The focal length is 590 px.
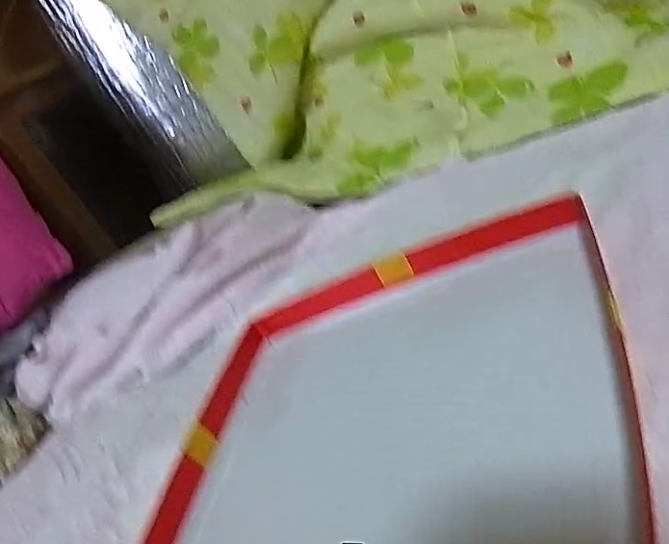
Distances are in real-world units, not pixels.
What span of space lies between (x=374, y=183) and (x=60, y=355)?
46.8 centimetres

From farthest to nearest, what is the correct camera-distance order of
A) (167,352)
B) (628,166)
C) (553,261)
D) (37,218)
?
(37,218)
(167,352)
(628,166)
(553,261)

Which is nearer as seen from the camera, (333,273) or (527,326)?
(527,326)

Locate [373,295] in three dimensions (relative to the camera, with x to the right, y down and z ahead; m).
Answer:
(0.028, 0.017, 0.426)

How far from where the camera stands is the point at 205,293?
629 mm

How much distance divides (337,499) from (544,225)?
216mm

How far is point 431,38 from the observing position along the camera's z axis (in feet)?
2.450

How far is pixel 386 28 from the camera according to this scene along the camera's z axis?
77.5 cm

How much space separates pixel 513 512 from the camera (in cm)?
21.9

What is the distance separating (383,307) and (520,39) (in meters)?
0.465

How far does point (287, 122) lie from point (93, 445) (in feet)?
1.884

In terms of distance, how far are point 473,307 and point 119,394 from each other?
47.3 centimetres

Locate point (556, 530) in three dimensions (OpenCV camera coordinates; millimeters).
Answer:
(86, 98, 201)

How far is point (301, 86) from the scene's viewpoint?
2.912 feet

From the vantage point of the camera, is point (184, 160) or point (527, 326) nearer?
point (527, 326)

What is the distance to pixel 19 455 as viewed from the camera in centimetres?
69.4

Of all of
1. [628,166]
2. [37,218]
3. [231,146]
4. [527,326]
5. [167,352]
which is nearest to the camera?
[527,326]

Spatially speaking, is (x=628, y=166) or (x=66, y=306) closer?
(x=628, y=166)

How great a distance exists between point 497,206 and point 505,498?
0.295 meters

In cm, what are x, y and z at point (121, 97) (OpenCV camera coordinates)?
(-41.9, -36.1, 109.1)

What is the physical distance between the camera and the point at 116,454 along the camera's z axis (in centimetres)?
48.7

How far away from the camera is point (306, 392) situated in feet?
1.252

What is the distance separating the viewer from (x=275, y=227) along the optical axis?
68.4 centimetres
